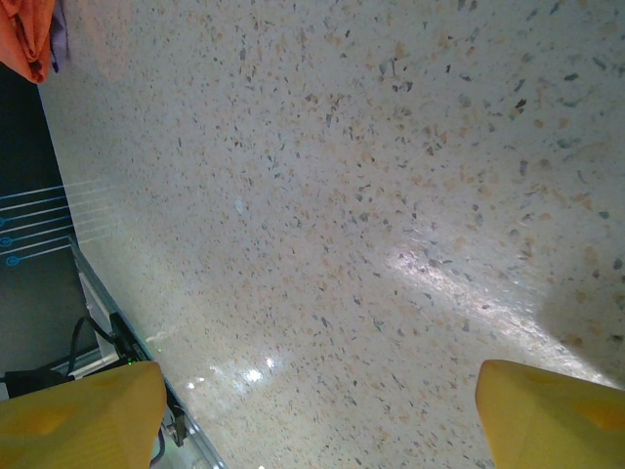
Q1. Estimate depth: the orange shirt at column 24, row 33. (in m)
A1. 0.304 meters

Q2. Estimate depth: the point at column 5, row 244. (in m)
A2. 0.588 meters

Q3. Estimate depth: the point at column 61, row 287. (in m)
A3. 0.678 meters

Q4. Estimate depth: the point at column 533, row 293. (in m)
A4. 0.097 meters

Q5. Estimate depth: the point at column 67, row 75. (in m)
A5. 0.358 meters

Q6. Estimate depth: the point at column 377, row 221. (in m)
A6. 0.129 meters

